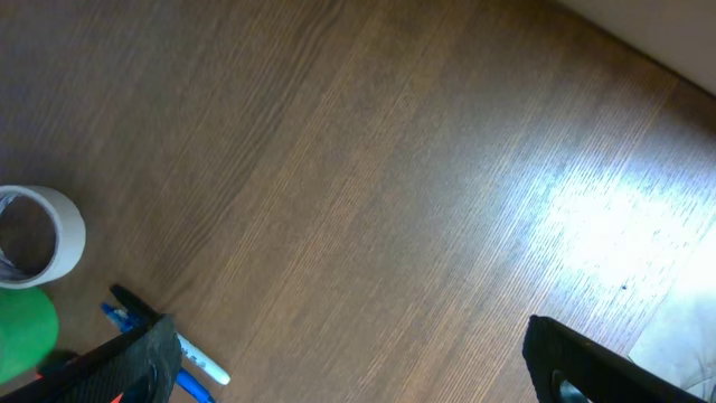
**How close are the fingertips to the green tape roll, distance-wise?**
My estimate: 366 mm.

